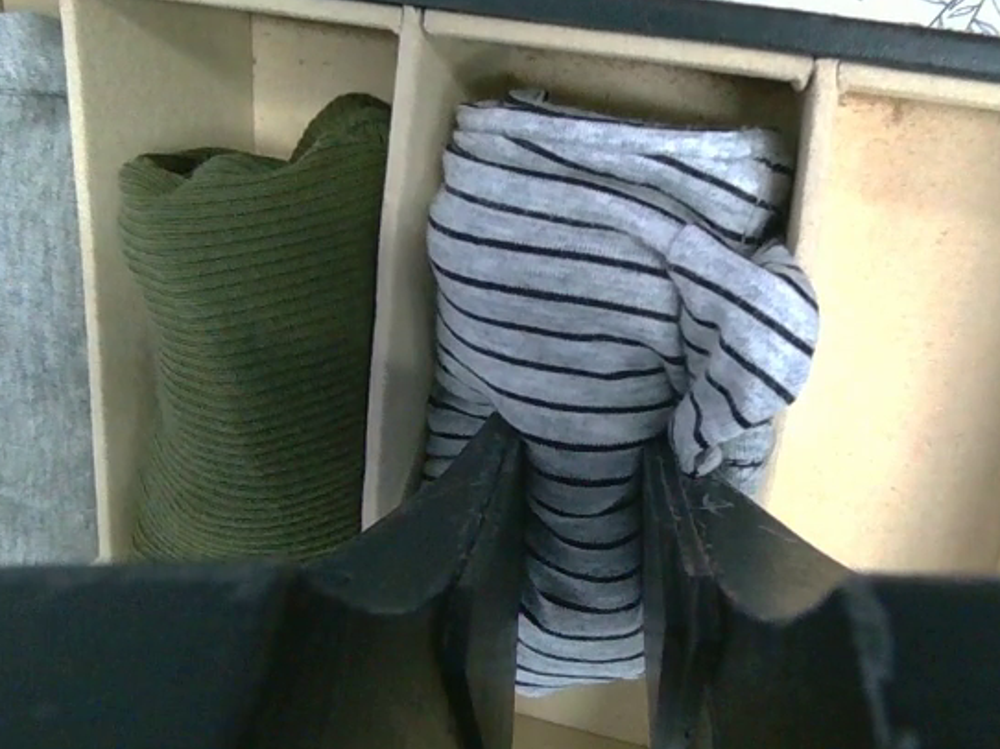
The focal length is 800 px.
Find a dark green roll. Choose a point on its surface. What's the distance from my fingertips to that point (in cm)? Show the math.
Where the fingertips would meet: at (595, 431), depth ≈ 14.9 cm
Dark green roll: at (248, 229), depth ≈ 12.1 cm
Ahead = object depth − fingertip depth = 12.1 − 14.9 = -2.8 cm
Right of the fingertips ≈ -5.3 cm
Down from the fingertips ≈ -3.4 cm
Total distance = √(ahead² + right² + down²) = √((-2.8)² + (-5.3)² + (-3.4)²) = 6.9 cm
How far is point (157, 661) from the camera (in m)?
0.031
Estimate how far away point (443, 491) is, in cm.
9.9
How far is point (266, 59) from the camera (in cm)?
16.0
